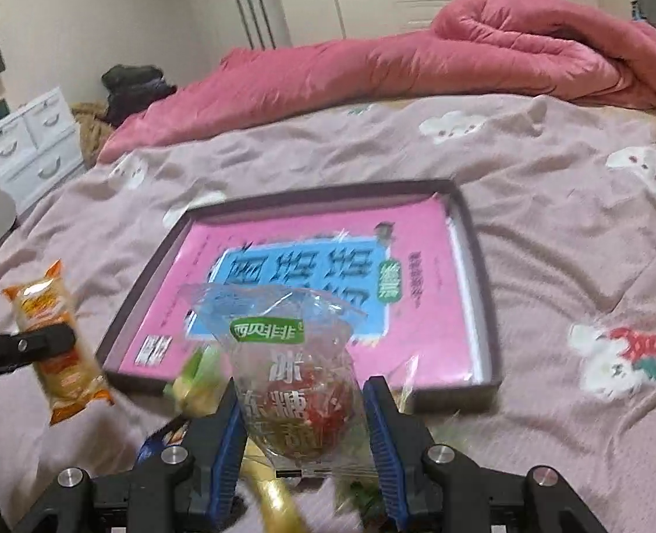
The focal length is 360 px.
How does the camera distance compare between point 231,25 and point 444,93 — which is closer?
point 444,93

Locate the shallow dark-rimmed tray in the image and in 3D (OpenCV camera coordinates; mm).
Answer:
[478,294], at (110, 19, 244)

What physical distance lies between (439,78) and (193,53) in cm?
290.9

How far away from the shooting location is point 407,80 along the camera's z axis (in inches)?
26.05

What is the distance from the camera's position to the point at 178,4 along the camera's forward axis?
233.1 cm

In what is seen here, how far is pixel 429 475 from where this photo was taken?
67 mm

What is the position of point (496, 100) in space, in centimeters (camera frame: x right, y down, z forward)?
(25.3, -25.1, 45.1)

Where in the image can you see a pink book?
[313, 283]

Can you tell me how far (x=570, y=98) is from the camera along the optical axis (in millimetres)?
584

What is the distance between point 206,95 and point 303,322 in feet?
2.822

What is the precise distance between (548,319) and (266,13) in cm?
338.2

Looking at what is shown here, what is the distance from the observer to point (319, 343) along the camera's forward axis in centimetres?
10.5

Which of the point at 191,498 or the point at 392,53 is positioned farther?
the point at 392,53

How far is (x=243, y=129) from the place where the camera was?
2.311 feet

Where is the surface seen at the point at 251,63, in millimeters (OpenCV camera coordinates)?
(-217, -611, 929)

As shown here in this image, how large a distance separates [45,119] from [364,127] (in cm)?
151.4

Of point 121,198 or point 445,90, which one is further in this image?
point 445,90

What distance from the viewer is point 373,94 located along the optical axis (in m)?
0.701

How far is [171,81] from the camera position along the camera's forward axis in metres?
2.422
